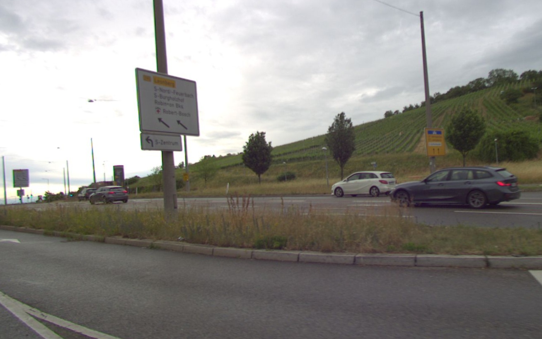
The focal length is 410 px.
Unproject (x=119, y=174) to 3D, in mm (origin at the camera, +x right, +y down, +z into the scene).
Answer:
(-21965, 700, 62770)

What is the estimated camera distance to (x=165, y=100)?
13.0 meters

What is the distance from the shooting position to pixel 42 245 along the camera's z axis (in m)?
12.2

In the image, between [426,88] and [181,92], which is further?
[426,88]

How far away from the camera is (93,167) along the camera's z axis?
264ft

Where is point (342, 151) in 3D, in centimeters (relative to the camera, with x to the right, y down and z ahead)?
(752, -185, 4252)

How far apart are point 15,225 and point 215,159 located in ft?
145

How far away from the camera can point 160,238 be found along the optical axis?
423 inches

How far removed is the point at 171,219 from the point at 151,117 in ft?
9.71

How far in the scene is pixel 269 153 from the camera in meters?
51.9

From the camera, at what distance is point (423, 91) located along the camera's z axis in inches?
1023

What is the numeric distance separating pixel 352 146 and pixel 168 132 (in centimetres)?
3095

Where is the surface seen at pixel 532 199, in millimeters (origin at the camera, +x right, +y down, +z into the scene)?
(8164, 895, 12194)

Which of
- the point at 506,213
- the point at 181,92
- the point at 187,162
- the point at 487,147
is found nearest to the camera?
the point at 506,213

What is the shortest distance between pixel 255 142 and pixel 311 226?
140ft

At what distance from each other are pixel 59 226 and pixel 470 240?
13.2 metres

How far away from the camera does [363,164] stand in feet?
224

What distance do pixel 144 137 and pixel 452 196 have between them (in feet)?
33.6

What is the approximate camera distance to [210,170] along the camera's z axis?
60.1m

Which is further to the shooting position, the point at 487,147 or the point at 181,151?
the point at 487,147

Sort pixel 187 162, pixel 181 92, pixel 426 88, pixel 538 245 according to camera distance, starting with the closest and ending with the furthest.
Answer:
pixel 538 245, pixel 181 92, pixel 426 88, pixel 187 162

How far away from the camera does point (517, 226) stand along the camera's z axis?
9.56 meters
